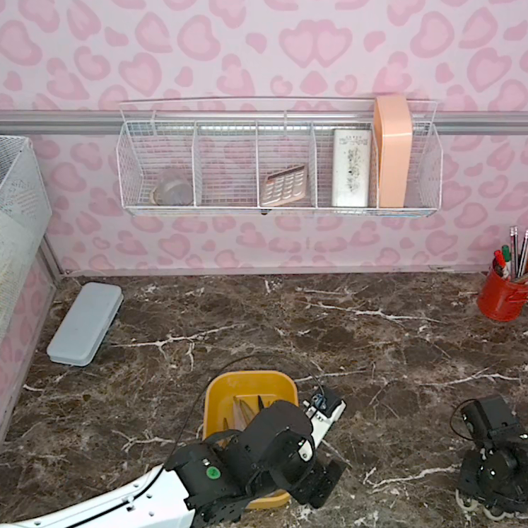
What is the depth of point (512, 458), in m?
0.656
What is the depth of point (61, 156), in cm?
104.9
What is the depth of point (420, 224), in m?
1.185
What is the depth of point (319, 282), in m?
1.221
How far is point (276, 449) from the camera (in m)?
0.586
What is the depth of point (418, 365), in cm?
106.9
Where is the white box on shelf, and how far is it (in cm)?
(350, 148), 93.5 cm
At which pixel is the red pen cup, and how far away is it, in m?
(501, 300), 1.129 m
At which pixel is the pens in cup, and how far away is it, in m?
(510, 261), 1.105 m
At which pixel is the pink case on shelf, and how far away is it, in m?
(393, 118), 0.831 m
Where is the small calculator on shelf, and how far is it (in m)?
(290, 184), 0.959 m
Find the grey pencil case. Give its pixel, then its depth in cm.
(88, 317), 113.3 cm
